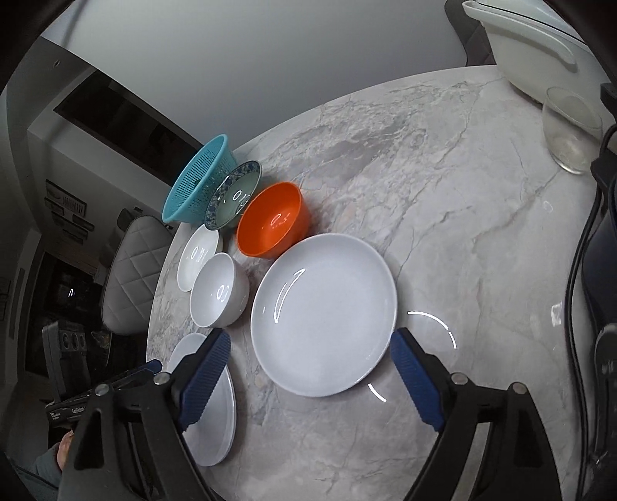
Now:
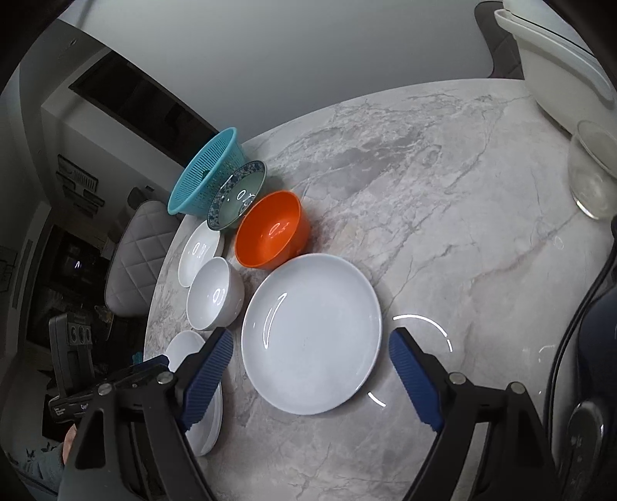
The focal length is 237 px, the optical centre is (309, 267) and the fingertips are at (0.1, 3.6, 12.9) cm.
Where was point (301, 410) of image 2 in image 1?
[322, 392]
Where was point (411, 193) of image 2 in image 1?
[403, 172]
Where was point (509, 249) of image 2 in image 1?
[503, 208]
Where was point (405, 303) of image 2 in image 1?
[413, 270]
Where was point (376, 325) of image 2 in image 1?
[391, 294]
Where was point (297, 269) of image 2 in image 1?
[303, 252]
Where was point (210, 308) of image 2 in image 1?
[214, 305]
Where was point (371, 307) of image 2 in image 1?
[383, 277]
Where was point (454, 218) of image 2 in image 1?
[447, 188]
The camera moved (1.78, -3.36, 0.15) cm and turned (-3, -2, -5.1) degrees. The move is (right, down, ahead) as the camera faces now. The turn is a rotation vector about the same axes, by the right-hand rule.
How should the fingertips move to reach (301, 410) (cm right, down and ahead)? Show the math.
In image 1: (322, 392)
Lens distortion: too large to triangulate
Depth by eye ≈ 19.6 cm
Right of the camera ≈ -0.8 cm
Down from the camera ≈ 13.7 cm
Offset = (right, down, depth) − fingertips = (-0.8, 13.7, 19.6) − (0.1, 3.6, 12.9) = (-0.9, 10.1, 6.7) cm
If I closed now, would that point be between the fingertips? no
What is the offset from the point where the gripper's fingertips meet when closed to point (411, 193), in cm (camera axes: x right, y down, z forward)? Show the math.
In image 1: (403, 172)
Lens distortion: too large to triangulate
Depth by eye ≈ 24.7 cm
Right of the camera ≈ 11.8 cm
Down from the camera ≈ -8.6 cm
Offset = (right, down, depth) − fingertips = (11.8, -8.6, 24.7) − (0.1, 3.6, 12.9) = (11.7, -12.2, 11.8) cm
If I closed now, would that point be between the fingertips? no
